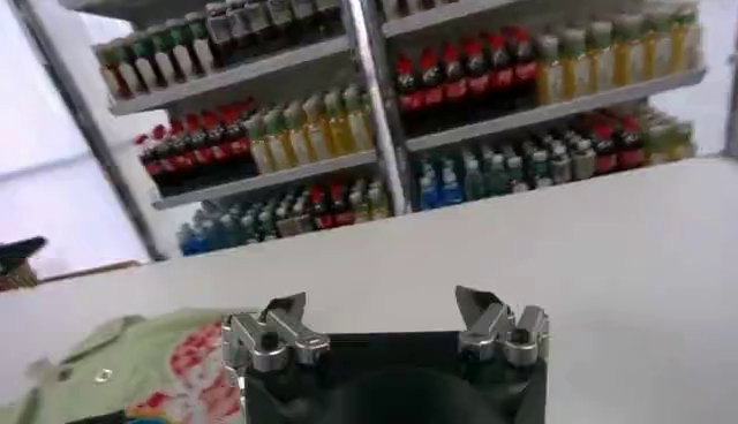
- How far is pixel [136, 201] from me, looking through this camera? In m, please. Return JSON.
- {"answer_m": 2.17}
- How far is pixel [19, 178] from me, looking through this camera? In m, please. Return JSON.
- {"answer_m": 2.16}
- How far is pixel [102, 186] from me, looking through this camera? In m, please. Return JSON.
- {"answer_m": 2.14}
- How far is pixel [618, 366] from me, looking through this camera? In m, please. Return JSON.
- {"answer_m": 0.28}
